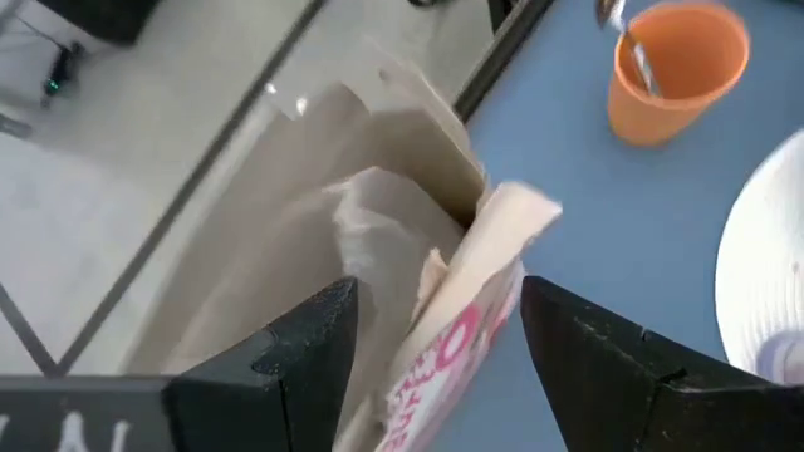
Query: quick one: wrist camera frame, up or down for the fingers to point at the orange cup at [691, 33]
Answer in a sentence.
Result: Go up.
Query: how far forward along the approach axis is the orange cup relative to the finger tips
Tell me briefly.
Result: 0.221 m along the approach axis.
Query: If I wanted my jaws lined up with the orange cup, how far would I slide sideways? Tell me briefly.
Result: Should be 0.193 m right.
